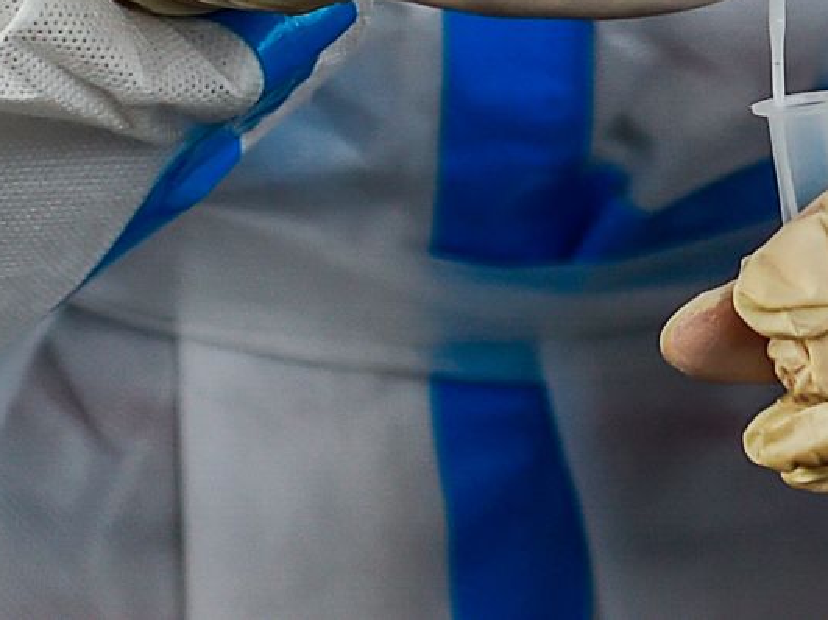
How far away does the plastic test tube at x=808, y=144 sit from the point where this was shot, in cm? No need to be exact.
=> 58
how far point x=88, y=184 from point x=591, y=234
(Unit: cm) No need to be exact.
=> 15
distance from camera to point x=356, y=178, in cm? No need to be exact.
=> 66
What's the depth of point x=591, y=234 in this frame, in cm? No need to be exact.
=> 66
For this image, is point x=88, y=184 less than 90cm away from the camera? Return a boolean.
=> True
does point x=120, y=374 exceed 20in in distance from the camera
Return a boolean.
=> True
